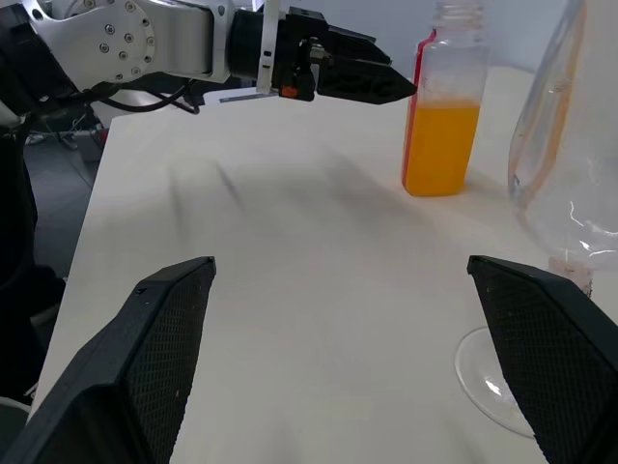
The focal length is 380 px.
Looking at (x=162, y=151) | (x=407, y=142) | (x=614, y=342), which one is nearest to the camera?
(x=614, y=342)

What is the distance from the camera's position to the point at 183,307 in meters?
0.079

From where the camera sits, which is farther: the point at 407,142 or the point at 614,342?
the point at 407,142

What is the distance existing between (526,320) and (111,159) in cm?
49.9

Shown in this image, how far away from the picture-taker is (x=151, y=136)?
0.529 metres

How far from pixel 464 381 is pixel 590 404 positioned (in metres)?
0.153

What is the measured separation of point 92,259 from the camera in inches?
12.18

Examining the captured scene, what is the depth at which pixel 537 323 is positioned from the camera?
0.075 meters

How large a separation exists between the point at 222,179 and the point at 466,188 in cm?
25.2

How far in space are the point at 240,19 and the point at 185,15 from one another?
0.038 metres

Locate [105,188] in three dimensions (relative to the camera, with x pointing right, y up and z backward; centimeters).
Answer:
(-21.5, 4.7, -40.9)

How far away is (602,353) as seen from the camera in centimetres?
6.0

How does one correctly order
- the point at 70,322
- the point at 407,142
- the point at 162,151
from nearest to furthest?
the point at 70,322
the point at 407,142
the point at 162,151

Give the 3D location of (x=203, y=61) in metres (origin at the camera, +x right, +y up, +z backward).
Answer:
(-0.073, 0.124, -0.274)

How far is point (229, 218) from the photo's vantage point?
0.347 m

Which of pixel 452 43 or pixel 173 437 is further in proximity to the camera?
pixel 452 43

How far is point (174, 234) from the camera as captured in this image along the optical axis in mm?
333

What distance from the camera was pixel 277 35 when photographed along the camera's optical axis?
0.267 m

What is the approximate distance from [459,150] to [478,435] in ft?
0.760

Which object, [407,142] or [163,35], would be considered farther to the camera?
[407,142]

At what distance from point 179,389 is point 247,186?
0.332m

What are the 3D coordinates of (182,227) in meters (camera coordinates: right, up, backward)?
(-0.109, 0.004, -0.341)

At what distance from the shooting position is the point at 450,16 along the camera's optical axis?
0.928 ft
